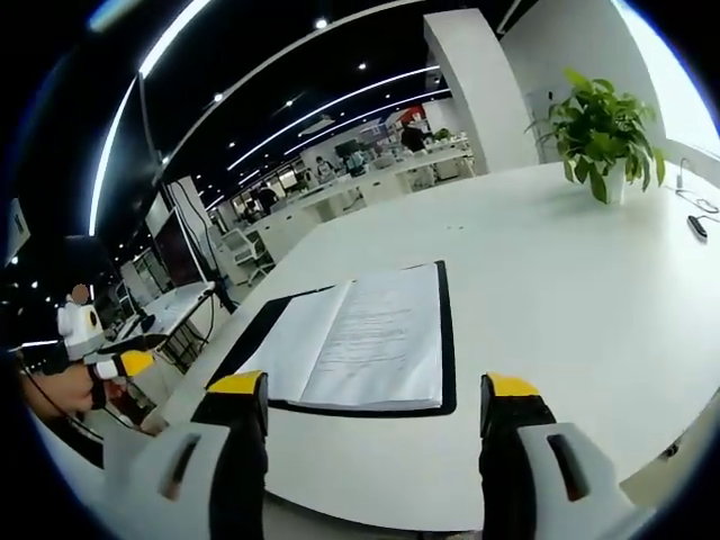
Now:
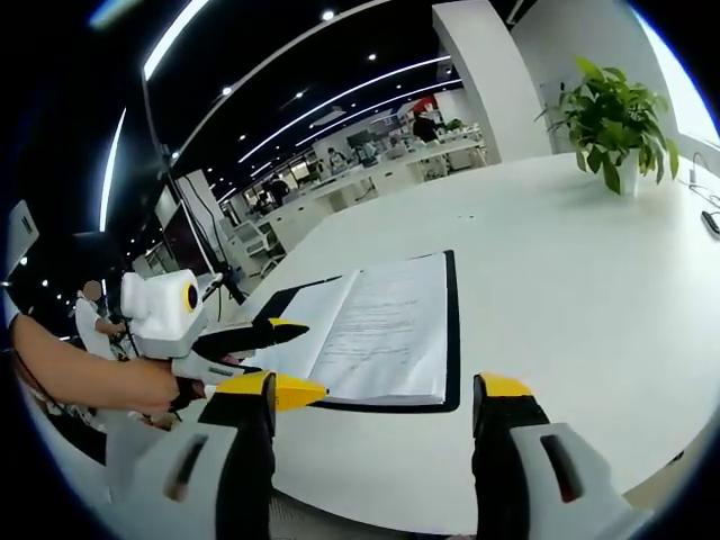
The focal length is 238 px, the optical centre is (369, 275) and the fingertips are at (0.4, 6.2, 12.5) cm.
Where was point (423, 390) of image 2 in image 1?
[421, 395]
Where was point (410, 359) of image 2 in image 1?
[406, 366]
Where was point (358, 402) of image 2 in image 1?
[357, 408]
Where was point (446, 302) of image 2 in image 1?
[438, 310]
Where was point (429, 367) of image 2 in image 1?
[425, 373]
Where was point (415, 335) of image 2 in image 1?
[411, 343]
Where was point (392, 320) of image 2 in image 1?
[386, 328]
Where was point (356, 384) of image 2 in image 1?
[354, 390]
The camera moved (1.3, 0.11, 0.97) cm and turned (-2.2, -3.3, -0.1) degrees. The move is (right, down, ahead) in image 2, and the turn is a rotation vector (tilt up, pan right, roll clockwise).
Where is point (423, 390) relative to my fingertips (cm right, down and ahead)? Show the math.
Match in image 1: (421, 395)
Lens distortion: significant, but it mostly cancels in the depth
Corrected for the turn = (421, 395) rotated by (2.2, 3.3, 0.1) degrees = (434, 385)
Disparity in x = 434 - 423 = 11 px
Pixels from centre = 434 - 369 = 65 px
Depth = (focal length * move right - pixels from centre * move ahead) / disparity = (238 * 1.3 - 65 * 0.97) / 11 = (309.4 - 63.05) / 11 = 246.35 / 11 = 22.4 cm
Right of the camera ≈ 5.7 cm
Down from the camera ≈ 12.1 cm
From the fingertips = (right, down, depth) - fingertips = (5.7, 12.1, 22.4) - (0.4, 6.2, 12.5) = (5.3, 5.9, 9.9) cm
Between the fingers? no
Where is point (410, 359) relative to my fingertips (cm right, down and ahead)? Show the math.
Match in image 1: (406, 366)
Lens distortion: small
Corrected for the turn = (406, 366) rotated by (2.2, 3.3, 0.1) degrees = (419, 357)
Disparity in x = 419 - 410 = 9 px, too small to triangulate
Estimated depth ≈ 26.0 cm
Right of the camera ≈ 4.7 cm
Down from the camera ≈ 9.7 cm
From the fingertips = (right, down, depth) - fingertips = (4.7, 9.7, 26.0) - (0.4, 6.2, 12.5) = (4.3, 3.5, 13.5) cm
Between the fingers? no
